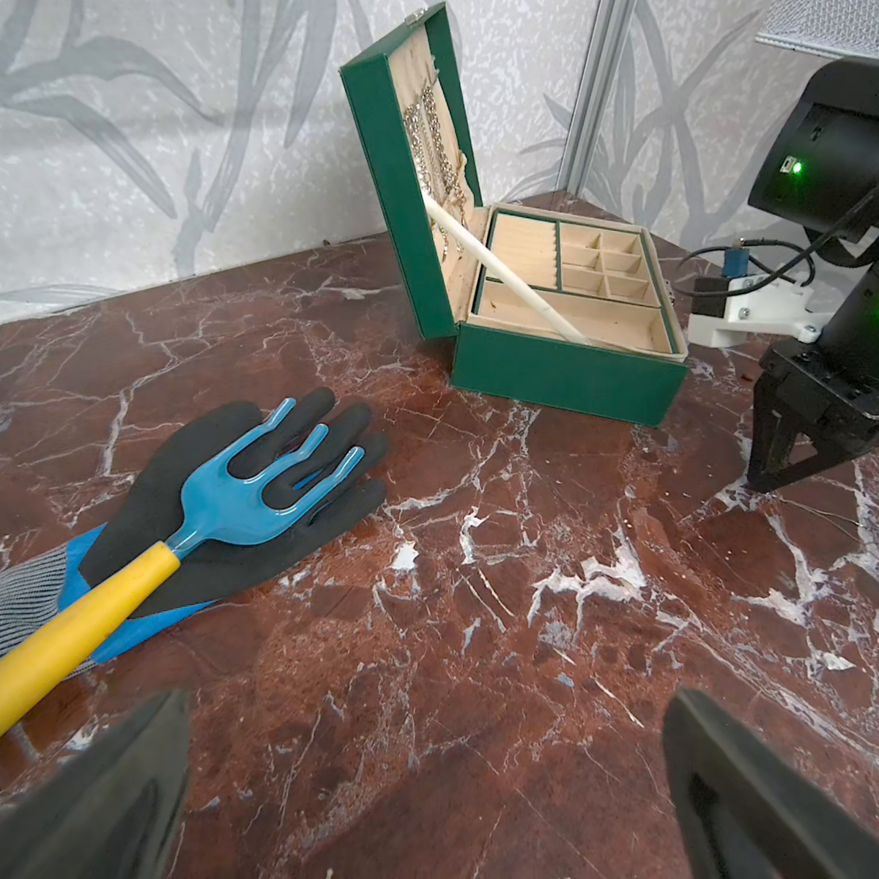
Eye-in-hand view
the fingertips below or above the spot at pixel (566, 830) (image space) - above
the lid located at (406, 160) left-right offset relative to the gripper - left by 0.9 centimeters
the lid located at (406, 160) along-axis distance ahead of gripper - 28.2 centimeters
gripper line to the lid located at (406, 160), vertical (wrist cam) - up by 9.4 centimeters
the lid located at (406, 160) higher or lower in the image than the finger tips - higher
